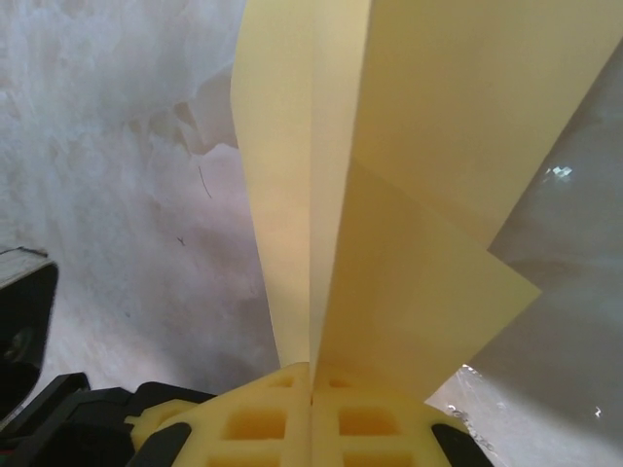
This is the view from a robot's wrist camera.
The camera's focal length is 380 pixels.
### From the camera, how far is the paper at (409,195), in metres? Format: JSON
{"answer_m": 0.090}

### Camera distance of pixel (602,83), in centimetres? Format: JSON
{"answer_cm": 7.2}

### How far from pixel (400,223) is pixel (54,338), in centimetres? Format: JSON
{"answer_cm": 29.2}

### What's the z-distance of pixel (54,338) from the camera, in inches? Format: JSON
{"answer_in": 11.0}

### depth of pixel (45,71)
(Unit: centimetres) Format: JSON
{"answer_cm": 21.3}

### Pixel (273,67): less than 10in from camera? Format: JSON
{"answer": true}

